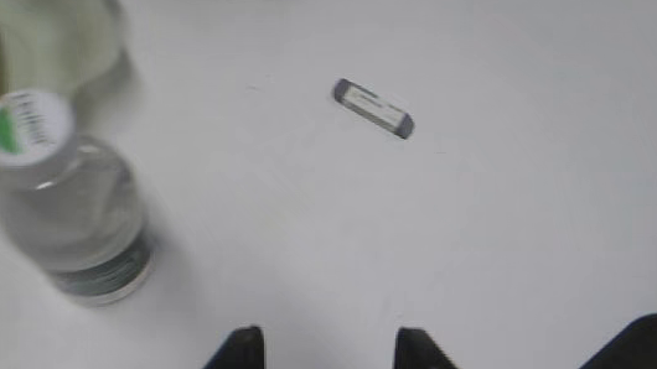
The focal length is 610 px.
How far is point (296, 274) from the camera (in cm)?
38.0
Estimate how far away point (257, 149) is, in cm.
40.9
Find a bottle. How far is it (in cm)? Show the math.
Pixel: (71, 209)
Endpoints: (15, 243), (112, 150)
Size in the image = √((112 − 15)² + (243 − 150)²) = 134 px
True size ≈ 6.0 cm
Distance = focal length × true size / size in the image = 610 × 6.0 / 134 = 27.3 cm
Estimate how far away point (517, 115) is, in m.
0.451
